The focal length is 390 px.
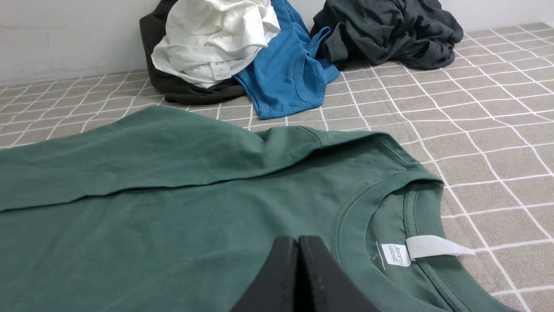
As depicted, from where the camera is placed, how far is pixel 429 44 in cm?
57.9

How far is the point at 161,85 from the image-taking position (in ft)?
2.02

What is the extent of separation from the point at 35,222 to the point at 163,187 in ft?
0.42

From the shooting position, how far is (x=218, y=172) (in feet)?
1.41

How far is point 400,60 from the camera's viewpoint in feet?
2.02

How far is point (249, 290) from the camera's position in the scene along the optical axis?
0.08m

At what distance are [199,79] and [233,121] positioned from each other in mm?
100

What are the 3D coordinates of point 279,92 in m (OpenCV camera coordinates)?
(-0.009, -0.099, 0.556)

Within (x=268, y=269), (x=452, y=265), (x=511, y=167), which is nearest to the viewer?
(x=268, y=269)

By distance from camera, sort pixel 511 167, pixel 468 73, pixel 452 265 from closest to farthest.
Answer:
pixel 452 265
pixel 511 167
pixel 468 73

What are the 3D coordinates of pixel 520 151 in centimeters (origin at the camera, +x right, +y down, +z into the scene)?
(23.3, -1.1, 39.0)

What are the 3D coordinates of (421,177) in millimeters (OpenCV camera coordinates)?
(122, 13, 353)

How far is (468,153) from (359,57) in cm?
28.0

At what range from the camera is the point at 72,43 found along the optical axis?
0.73 m

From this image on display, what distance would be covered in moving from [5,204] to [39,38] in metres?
0.44

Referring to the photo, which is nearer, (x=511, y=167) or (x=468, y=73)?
(x=511, y=167)

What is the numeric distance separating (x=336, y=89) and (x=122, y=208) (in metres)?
0.33

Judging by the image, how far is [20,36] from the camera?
726 mm

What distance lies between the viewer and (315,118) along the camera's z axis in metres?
0.50

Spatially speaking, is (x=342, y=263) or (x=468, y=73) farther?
(x=468, y=73)

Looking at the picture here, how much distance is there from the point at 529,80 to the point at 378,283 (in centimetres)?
39.0

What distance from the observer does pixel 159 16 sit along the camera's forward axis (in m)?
0.67

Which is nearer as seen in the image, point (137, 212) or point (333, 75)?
point (137, 212)
